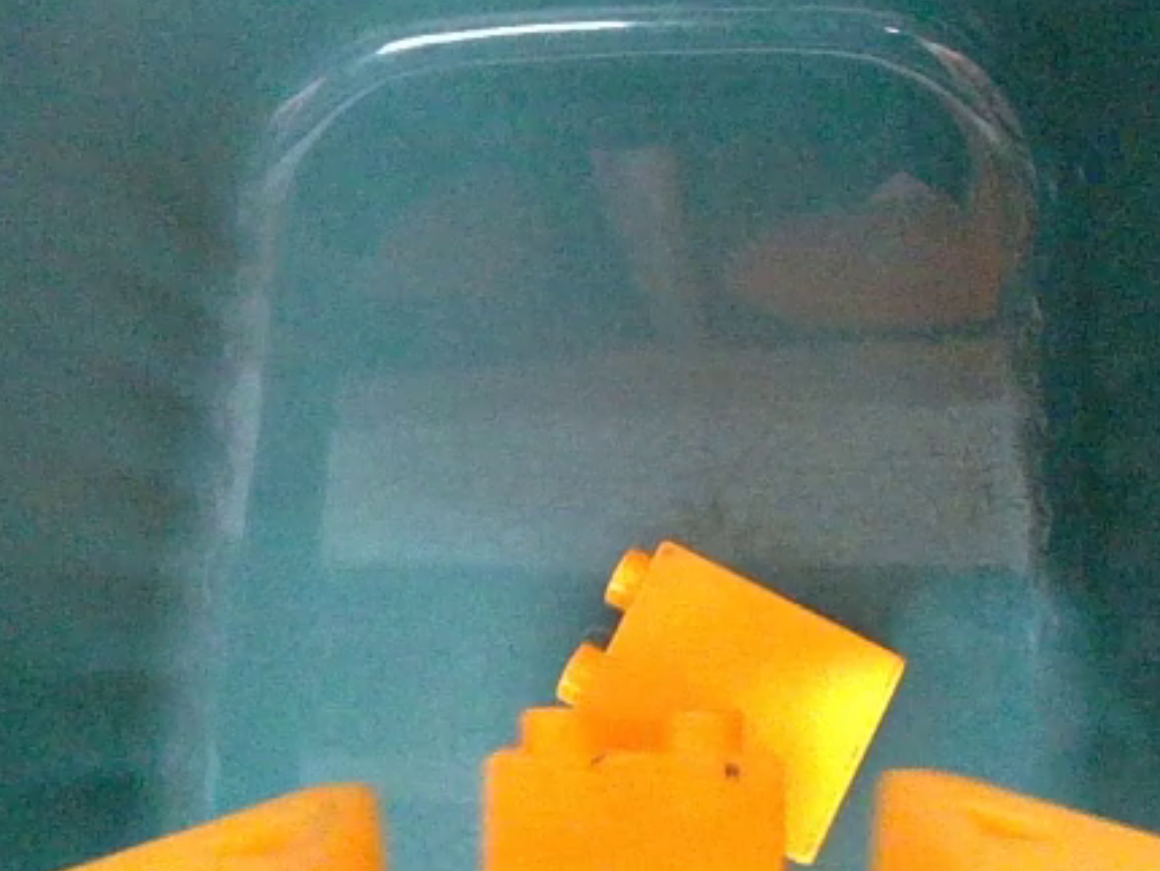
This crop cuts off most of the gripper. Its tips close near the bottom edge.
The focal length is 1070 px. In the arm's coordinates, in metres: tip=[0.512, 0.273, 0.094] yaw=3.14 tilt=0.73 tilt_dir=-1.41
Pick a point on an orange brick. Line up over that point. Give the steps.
Orange brick: pixel (629, 839)
Going straight down, the gripper lands at: (654, 812)
Offset right in the image: about -0.002 m
Offset up in the image: about -0.003 m
Image right, in the arm's axes = (cos(yaw), sin(yaw)) = (cos(3.14), sin(3.14)) = (-1.000, 0.002)
Image up, in the arm's axes = (-sin(yaw), cos(yaw)) = (-0.002, -1.000)
Move = offset right * image right + offset up * image up = -0.002 * (-1.000, 0.002) + (-0.003) * (-0.002, -1.000) = (0.002, 0.003) m
New position = tip + move = (0.512, 0.273) + (0.002, 0.003) = (0.514, 0.276) m
Distance to move = sqrt(0.002^2 + 0.003^2) = 0.004 m
Already lined up (within 0.02 m)? 0.004 < 0.02, so yes
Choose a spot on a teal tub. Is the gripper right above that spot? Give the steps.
Teal tub: pixel (12, 462)
Going straight down, the gripper lands at: (654, 812)
Offset right in the image: about -0.087 m
Offset up in the image: about 0.045 m
Image right, in the arm's axes = (cos(yaw), sin(yaw)) = (cos(3.14), sin(3.14)) = (-1.000, 0.002)
Image up, in the arm's axes = (-sin(yaw), cos(yaw)) = (-0.002, -1.000)
Move = offset right * image right + offset up * image up = -0.087 * (-1.000, 0.002) + 0.045 * (-0.002, -1.000) = (0.087, -0.045) m
New position = tip + move = (0.512, 0.273) + (0.087, -0.045) = (0.599, 0.228) m
Distance to move = sqrt(0.087^2 + (-0.045)^2) = 0.098 m
Lined up (within 0.02 m)? 0.098 >= 0.02, so no
